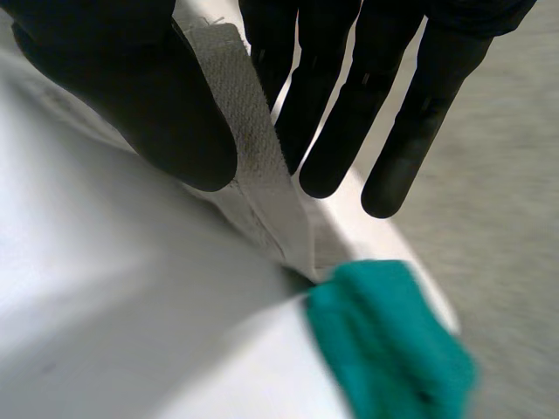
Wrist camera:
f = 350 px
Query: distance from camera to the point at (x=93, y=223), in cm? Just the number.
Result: 21.8
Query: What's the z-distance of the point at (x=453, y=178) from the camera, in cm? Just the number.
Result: 59.6
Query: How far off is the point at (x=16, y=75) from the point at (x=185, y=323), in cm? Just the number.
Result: 21.0
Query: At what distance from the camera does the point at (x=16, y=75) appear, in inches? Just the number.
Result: 9.4
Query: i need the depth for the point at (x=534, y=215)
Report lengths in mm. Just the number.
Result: 545
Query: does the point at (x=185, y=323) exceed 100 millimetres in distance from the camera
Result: yes
